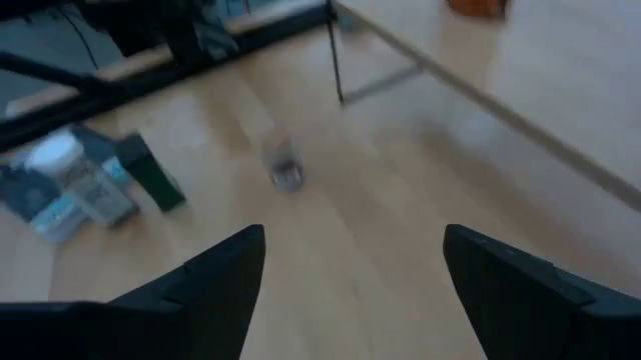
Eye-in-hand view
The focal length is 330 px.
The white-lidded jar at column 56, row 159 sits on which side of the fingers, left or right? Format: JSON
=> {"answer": "left"}
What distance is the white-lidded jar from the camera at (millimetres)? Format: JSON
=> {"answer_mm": 307}
